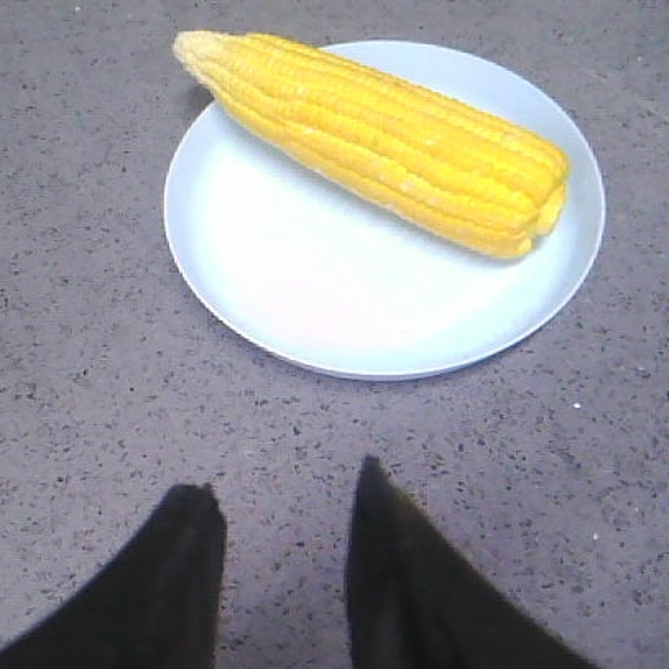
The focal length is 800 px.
Query: After flipping this image so top swaps with bottom, is the corn on the left or right?
Result: Right.
Query: Where should a robot be, right or left of the corn, to push it away from the side edge of the picture it's nearest?
Result: Right.
